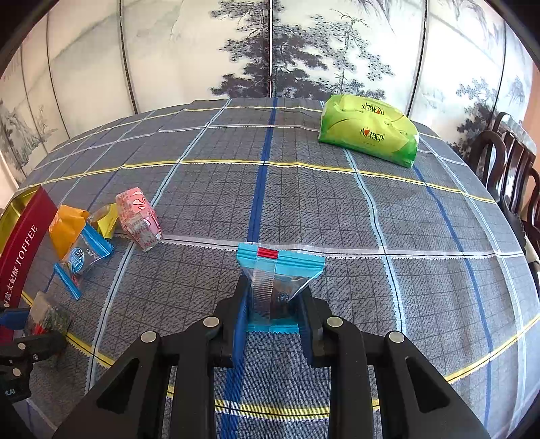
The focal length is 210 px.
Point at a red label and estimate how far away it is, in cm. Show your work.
Pixel: (269, 253)
Edges: (257, 251), (277, 255)
Span in the image = √((277 − 257)² + (255 − 251)²) = 20 px
True span ≈ 1.0 cm
Distance = focal length × true span ÷ span in the image = 210 × 1.0 ÷ 20 = 10.5 cm
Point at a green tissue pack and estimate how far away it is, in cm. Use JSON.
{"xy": [368, 125], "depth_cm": 21.3}
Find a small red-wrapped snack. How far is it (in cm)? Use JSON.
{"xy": [137, 217], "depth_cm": 12.7}
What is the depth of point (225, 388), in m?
0.087
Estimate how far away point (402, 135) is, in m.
0.204
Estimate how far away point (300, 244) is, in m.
0.151
